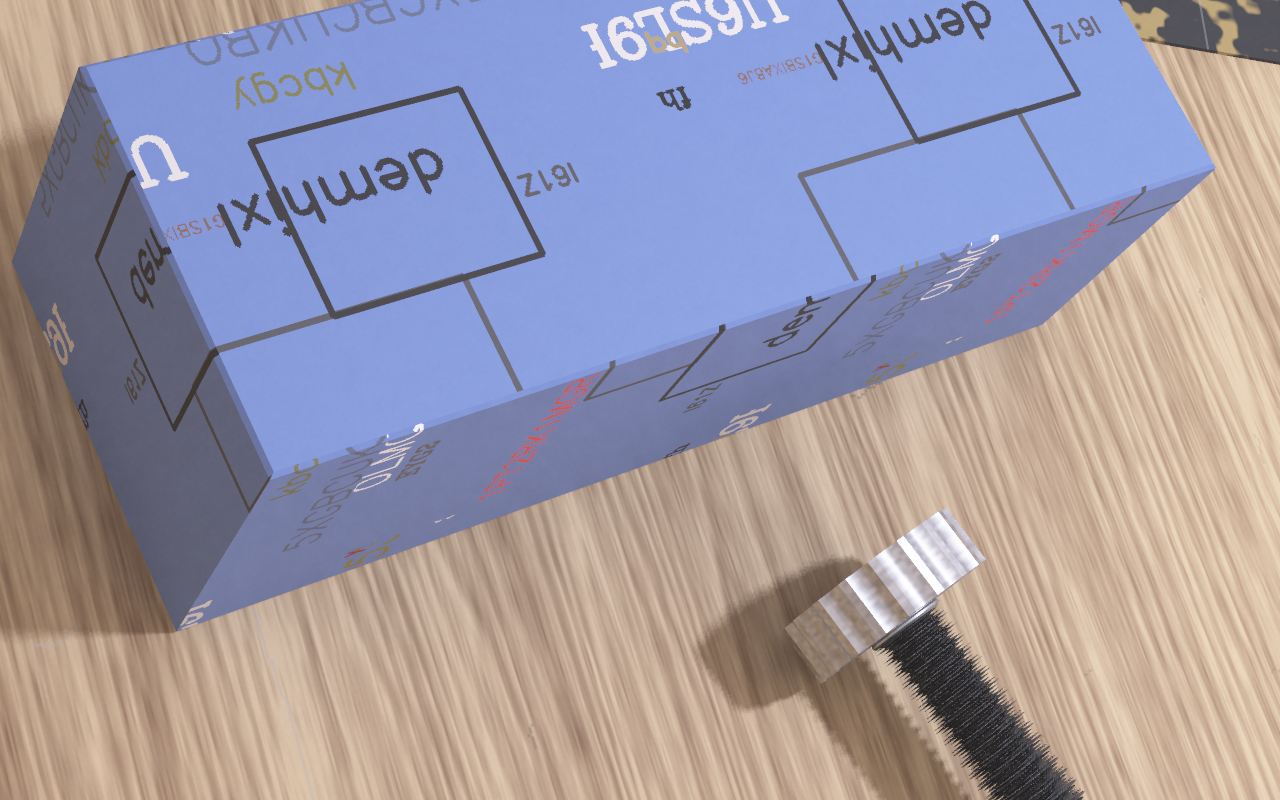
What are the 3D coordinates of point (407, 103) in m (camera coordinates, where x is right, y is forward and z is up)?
(-0.038, 0.433, 0.049)

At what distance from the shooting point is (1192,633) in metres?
0.532

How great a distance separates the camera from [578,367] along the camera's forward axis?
423 mm

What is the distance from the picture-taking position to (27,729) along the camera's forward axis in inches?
17.17

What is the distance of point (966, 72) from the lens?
1.576 ft

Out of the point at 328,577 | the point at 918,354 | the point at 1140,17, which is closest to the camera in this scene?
the point at 328,577

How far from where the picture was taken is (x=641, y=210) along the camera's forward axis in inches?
17.35

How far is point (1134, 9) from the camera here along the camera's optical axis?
23.59 inches

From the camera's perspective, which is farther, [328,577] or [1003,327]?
[1003,327]

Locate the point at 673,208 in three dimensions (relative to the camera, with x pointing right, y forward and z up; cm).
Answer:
(0.6, 44.3, 3.2)

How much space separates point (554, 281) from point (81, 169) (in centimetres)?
7.9

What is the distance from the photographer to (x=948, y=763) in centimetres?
49.8

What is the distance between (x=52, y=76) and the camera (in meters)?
0.490

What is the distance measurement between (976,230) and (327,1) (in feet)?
0.468

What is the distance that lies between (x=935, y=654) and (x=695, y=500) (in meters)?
0.056

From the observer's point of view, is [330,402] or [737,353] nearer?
[330,402]

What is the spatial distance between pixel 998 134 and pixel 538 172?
92 mm
